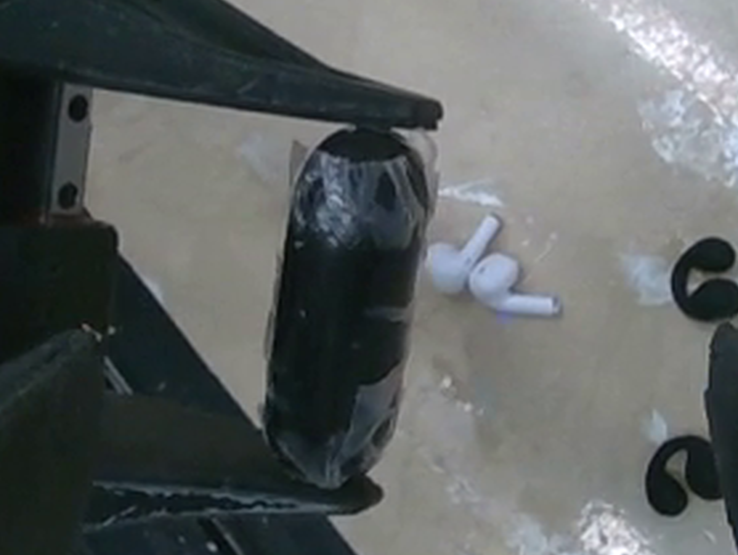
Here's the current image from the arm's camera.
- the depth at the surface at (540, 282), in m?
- I'd estimate 0.36m.
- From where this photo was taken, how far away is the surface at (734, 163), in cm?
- That's 33cm.
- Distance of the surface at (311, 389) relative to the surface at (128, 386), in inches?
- It comes to 10in.
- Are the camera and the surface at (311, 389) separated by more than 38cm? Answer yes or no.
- no
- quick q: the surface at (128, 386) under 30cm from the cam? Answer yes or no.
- no
